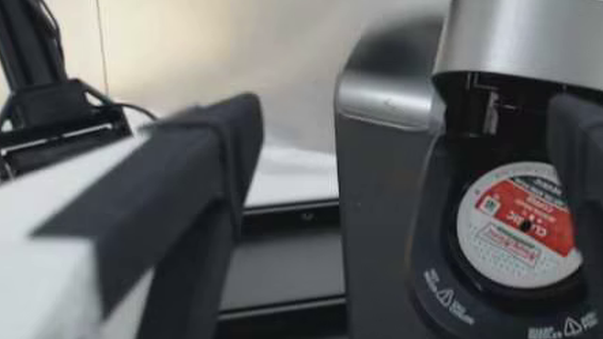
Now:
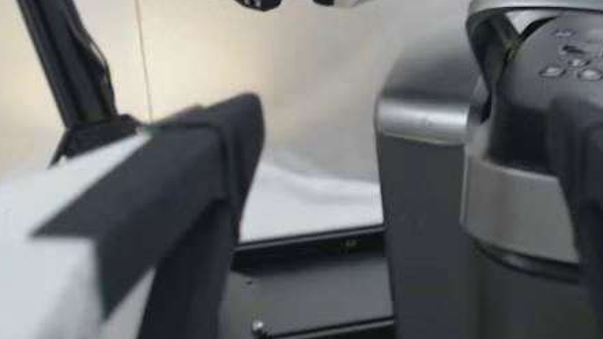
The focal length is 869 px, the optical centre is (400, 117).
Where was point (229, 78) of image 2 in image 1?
[187, 41]
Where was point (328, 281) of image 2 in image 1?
[283, 255]
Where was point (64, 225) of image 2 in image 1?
on the gripper
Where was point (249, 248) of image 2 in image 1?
hidden
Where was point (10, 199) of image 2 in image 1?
on the gripper
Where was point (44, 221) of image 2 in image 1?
on the gripper
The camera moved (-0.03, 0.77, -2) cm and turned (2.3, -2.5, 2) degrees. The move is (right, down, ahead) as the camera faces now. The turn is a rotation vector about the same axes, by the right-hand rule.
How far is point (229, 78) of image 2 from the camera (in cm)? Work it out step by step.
Same point in image 1: (187, 41)
Lens distortion: small
Corrected for the turn = (187, 41) rotated by (-2.3, 2.5, -2) degrees = (225, 83)
Shift in y = 83 - 78 = 5 px, too small to triangulate
Estimated depth ~ 106.0 cm
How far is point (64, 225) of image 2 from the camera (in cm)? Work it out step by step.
Same point in image 1: it moves with the camera, so can't triangulate
Estimated depth ~ 7.3 cm
